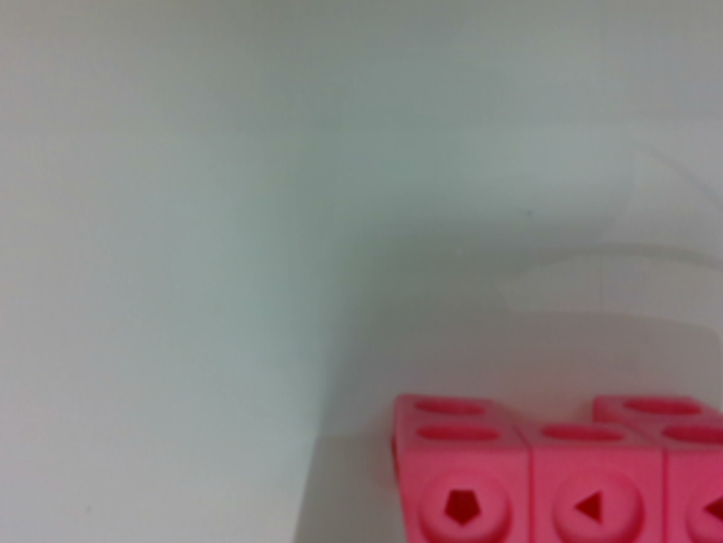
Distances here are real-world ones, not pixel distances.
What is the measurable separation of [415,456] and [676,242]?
0.07 m

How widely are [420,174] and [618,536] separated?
7.3cm

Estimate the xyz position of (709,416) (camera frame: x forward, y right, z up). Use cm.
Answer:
(13.3, 6.0, -2.5)

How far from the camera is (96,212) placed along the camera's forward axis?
14.9cm

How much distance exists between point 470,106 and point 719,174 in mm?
50

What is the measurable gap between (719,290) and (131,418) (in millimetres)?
117

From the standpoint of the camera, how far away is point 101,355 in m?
0.15

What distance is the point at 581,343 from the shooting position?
151mm

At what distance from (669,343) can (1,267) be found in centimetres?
13.0

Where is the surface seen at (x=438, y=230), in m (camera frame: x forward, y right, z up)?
(0.150, 0.015, 0.008)

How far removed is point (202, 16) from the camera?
14.8 cm

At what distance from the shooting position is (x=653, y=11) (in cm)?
14.9

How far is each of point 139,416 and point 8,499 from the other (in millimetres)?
29

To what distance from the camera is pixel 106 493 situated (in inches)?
5.94

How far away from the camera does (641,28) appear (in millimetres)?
149

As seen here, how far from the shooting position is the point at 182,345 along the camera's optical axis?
150 mm

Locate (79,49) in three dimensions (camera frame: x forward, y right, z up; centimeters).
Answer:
(14.8, -5.4, 4.2)

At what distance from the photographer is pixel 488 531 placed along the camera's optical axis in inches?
4.54
